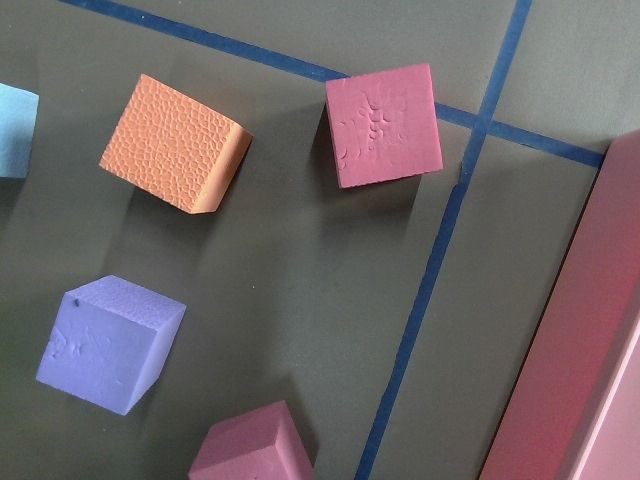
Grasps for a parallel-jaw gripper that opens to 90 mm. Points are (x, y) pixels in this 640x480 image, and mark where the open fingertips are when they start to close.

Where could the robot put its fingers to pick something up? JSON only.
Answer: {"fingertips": [[141, 282], [143, 406]]}

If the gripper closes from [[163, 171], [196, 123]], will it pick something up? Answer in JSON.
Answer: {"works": false, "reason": "too_narrow"}

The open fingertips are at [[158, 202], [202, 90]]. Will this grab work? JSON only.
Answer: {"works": true}

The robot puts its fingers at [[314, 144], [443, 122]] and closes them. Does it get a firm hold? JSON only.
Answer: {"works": true}

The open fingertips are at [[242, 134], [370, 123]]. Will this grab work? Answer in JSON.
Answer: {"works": false, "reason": "finger_hits_object"}

